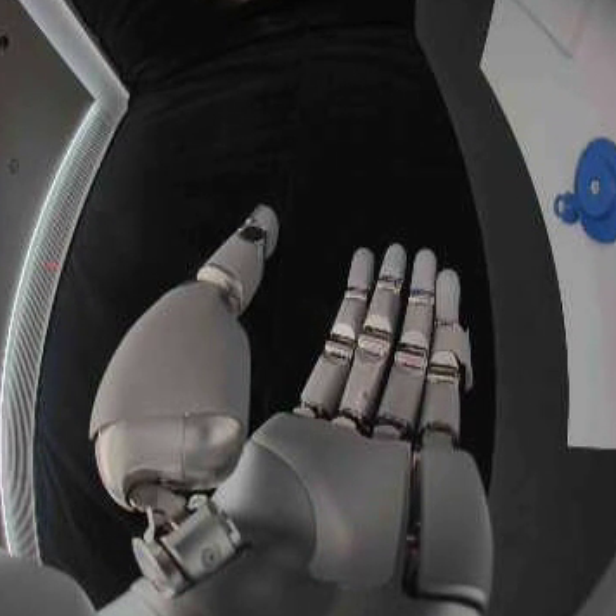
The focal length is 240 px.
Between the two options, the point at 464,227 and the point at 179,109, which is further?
the point at 179,109

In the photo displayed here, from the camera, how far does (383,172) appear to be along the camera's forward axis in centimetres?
62.9

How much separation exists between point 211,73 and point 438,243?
1.193m

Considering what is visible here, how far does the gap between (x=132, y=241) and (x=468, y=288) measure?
1117mm

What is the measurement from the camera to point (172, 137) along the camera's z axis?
83.1cm

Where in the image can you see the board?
(594, 334)

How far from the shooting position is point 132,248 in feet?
2.437

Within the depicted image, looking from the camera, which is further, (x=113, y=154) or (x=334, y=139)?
(x=113, y=154)

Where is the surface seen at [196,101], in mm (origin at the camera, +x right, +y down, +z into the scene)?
(-514, -774, 855)

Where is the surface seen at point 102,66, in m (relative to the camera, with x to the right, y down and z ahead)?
(-1.301, -1.226, 0.811)

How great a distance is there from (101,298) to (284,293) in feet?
2.563

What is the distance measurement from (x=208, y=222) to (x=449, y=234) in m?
0.717

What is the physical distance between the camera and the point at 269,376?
570 millimetres

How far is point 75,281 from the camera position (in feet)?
2.578

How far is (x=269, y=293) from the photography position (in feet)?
2.005

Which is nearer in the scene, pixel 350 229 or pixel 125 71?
pixel 350 229

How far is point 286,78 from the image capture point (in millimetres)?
776

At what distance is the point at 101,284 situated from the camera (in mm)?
742
